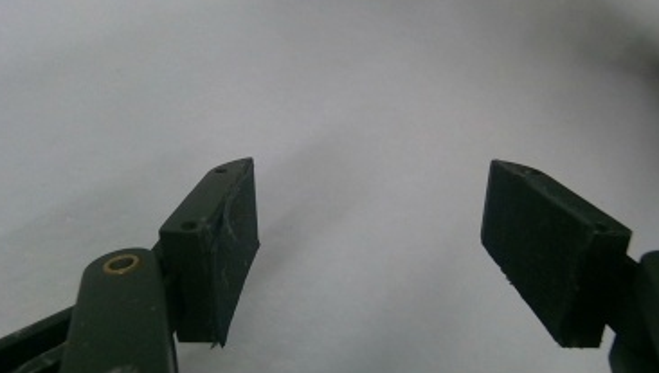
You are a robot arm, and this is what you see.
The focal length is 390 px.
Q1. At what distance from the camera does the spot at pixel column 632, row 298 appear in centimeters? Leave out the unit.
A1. 6.6

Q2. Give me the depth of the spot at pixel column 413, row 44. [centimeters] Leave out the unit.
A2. 20.5

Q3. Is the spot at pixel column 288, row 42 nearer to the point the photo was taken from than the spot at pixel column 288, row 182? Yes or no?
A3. no

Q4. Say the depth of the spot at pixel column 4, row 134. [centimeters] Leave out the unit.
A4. 12.6

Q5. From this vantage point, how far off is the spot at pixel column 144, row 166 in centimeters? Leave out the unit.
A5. 13.7

